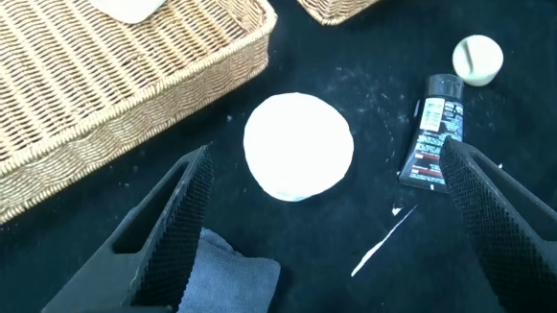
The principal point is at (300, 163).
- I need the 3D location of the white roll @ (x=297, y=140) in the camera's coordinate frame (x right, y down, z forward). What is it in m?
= (-0.003, -0.021, 0.290)
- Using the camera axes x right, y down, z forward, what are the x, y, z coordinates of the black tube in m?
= (0.149, -0.051, 0.335)
